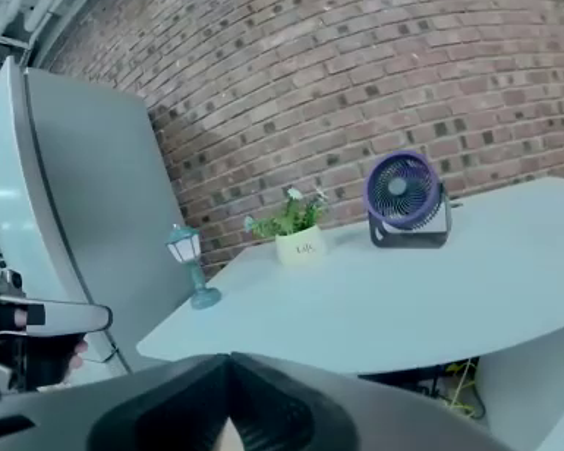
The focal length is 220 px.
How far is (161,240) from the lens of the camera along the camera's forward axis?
2.233 feet

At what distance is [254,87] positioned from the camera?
0.734 meters

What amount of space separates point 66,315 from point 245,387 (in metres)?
0.173

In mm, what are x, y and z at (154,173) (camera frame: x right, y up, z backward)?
(-463, 205, -729)

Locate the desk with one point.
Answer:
(421,289)

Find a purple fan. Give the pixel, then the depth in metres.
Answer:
(405, 198), 0.428 metres

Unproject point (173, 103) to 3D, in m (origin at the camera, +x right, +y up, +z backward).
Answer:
(-0.424, 0.523, -0.796)

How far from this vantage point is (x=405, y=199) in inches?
16.84

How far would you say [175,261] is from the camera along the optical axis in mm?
721

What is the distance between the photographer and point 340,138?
2.389ft

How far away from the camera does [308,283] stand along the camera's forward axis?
43.5 centimetres

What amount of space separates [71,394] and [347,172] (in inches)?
31.50

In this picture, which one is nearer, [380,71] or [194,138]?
[380,71]

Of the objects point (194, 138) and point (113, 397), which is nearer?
point (113, 397)

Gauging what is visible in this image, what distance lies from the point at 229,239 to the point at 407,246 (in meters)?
0.644

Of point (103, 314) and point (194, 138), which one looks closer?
point (103, 314)

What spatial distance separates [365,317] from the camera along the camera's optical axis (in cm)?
29.2

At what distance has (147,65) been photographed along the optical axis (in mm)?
770

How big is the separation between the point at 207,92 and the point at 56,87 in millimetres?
524
